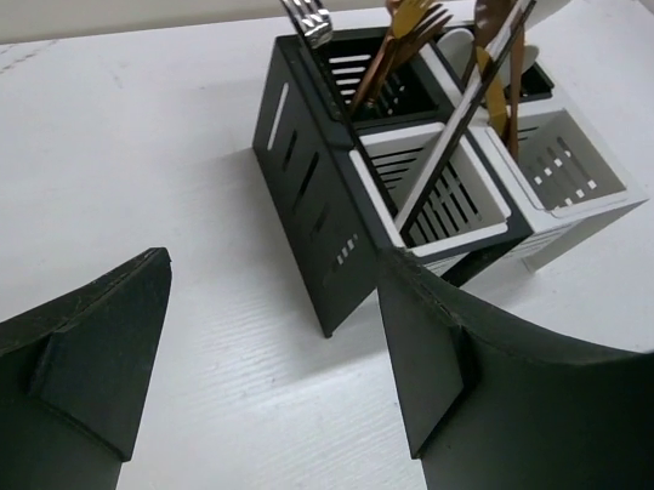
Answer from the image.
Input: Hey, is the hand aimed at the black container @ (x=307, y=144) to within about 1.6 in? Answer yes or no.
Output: No
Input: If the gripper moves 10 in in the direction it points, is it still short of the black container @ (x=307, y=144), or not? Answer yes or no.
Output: No
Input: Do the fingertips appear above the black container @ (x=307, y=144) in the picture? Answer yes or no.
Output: No
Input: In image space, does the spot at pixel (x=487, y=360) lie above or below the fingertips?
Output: Below
